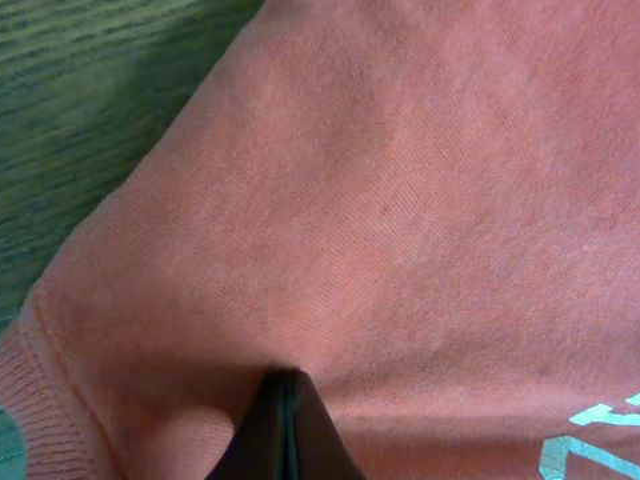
Determine the distance from the point at [360, 259] to the point at [578, 280]. Report lengths in inches. Answer: 2.3 inches
I wonder if the point at [411, 456] is further away from the camera than the point at [104, 187]. Write 1 for yes and 0 for no. Answer: 1
What's the spatial distance between the point at [411, 456] and the point at [108, 186]? Report lengths in inches. Answer: 3.8 inches
From the camera, how far is the point at [108, 186]? Report lengths in inches. Answer: 3.5 inches
Find the distance between the point at [426, 340] and the camera. Report lengths in inches. Answer: 4.1 inches
Is the point at [578, 280] more in the foreground than the point at [118, 342]? Write 1 for yes and 0 for no. Answer: 0
I'd like to know the distance between the point at [104, 187] and the point at [118, 342]. Report lengths in inches. Answer: 1.3 inches
